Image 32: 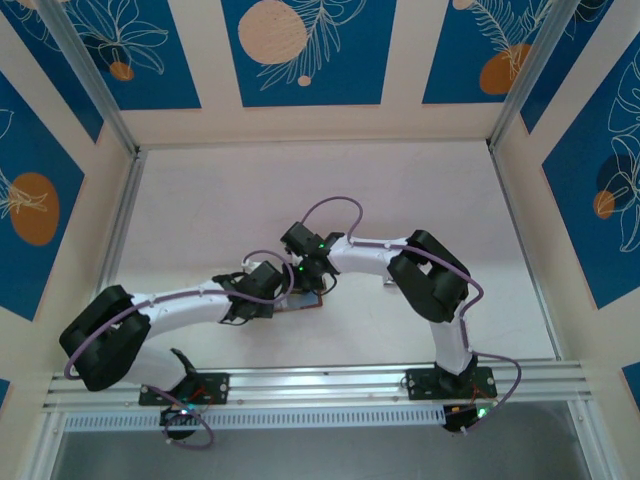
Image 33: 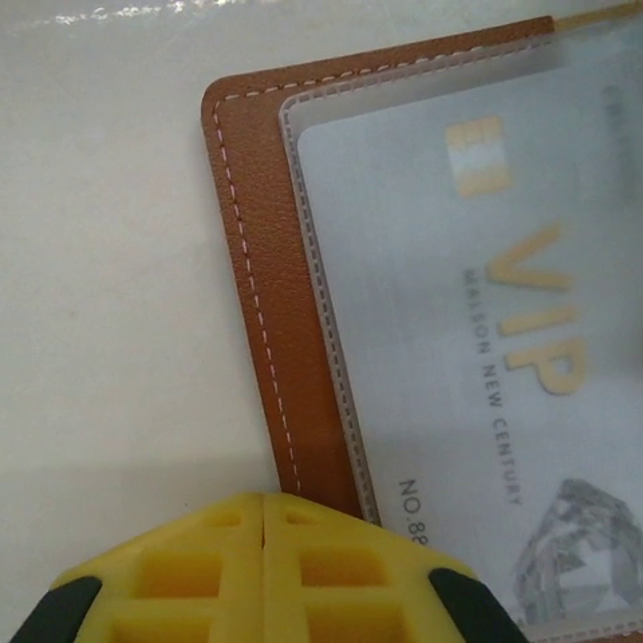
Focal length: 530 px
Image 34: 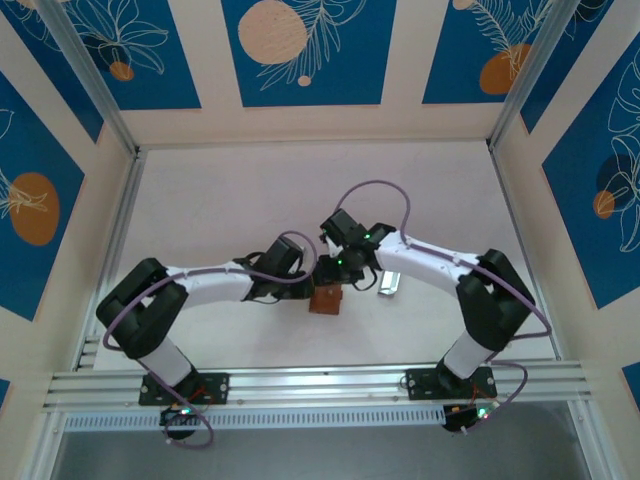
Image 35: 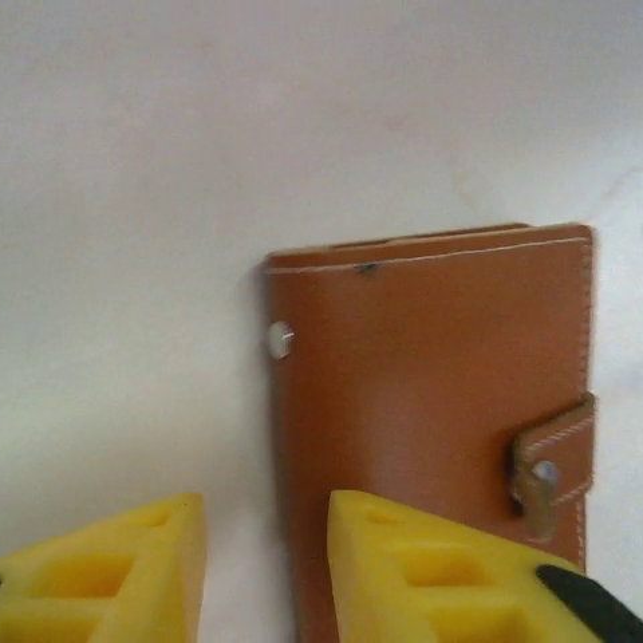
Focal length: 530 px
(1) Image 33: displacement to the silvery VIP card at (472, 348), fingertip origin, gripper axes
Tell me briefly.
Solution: 3.2 cm right, 3.2 cm up and 0.4 cm forward, gripper frame.
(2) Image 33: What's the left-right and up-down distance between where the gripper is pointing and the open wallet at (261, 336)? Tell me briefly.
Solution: 0.1 cm left and 3.3 cm up, roughly.
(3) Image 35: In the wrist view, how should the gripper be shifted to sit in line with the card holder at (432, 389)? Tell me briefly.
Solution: Just 3.1 cm right and 1.7 cm up.
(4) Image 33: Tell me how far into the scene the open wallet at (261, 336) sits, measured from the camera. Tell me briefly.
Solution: Around 8.4 cm.
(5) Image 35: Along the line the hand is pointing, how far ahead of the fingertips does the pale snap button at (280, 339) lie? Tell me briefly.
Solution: Approximately 1.2 cm.
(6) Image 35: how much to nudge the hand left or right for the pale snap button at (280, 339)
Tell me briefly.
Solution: Maybe 0.2 cm right.
